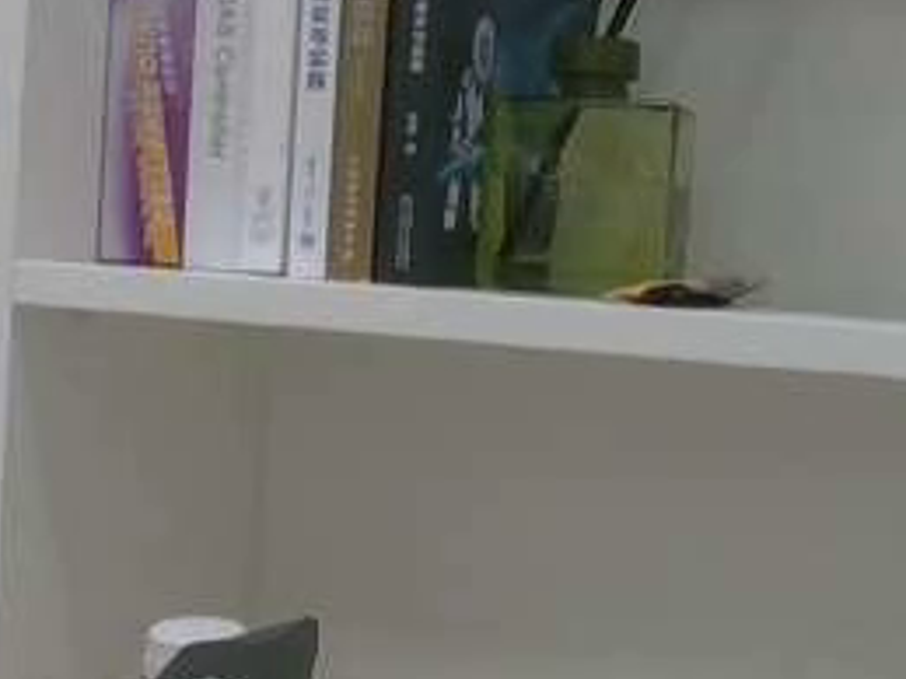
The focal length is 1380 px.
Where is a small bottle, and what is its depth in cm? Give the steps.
Location: (582, 162)
Opposite edges: (488, 158), (686, 172)
Size in the image = √((686 - 488)² + (172 - 158)²) = 198 px
True size ≈ 9.1 cm
Depth = focal length × true size / size in the image = 1380 × 9.1 / 198 = 63.4 cm
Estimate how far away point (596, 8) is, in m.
0.73
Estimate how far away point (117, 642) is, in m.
0.66
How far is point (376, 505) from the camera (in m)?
0.78
